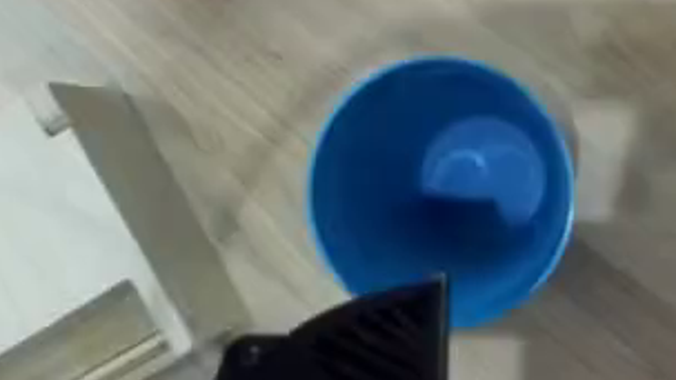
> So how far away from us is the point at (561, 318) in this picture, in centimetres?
approximately 31.9 centimetres
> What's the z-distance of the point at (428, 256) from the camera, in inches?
approximately 11.5 inches
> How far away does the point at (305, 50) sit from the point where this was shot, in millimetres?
approximately 349 millimetres
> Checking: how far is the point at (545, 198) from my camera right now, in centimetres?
approximately 29.7 centimetres
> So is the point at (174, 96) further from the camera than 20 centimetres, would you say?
yep
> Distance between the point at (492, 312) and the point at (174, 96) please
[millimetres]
approximately 192 millimetres
